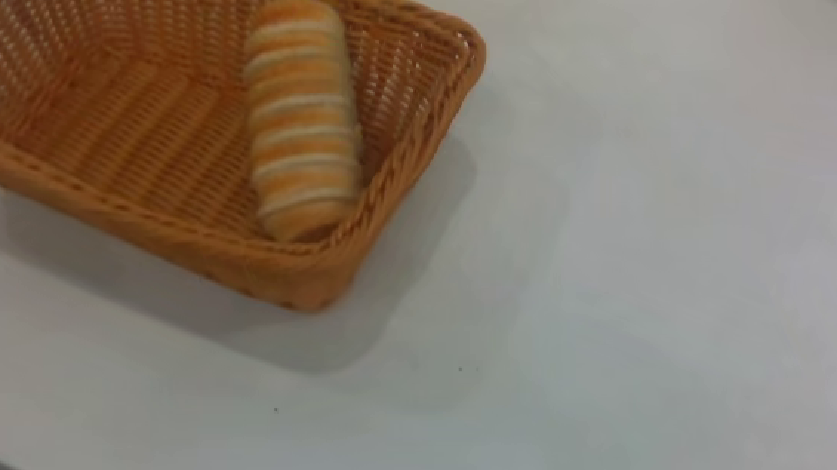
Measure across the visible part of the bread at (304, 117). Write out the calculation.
Actual size ≈ 5.9 cm
Edges: (249, 122), (354, 114)
Size in pixels = √((354 − 249)² + (122 − 114)²) = 105 px
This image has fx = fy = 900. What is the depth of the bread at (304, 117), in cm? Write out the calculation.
Depth = focal length × actual size / size in pixels = 900 × 5.9 / 105 = 50.6 cm
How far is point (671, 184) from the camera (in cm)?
56.7
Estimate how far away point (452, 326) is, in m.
0.504
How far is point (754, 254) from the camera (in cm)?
53.9
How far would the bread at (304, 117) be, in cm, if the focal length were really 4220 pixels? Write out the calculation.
Depth = focal length × actual size / size in pixels = 4220 × 5.9 / 105 = 237.1 cm
